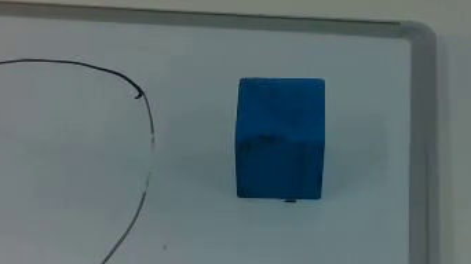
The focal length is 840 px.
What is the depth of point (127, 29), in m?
0.598
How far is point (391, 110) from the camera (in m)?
0.540
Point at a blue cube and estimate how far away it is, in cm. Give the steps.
Pixel: (281, 139)
Endpoints: (278, 198), (281, 78)
Size in pixels = √((281 - 278)² + (198 - 78)²) = 120 px
True size ≈ 6.9 cm
Distance from the camera = focal length × true size / size in pixels = 840 × 6.9 / 120 = 48.3 cm
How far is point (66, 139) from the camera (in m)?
0.528
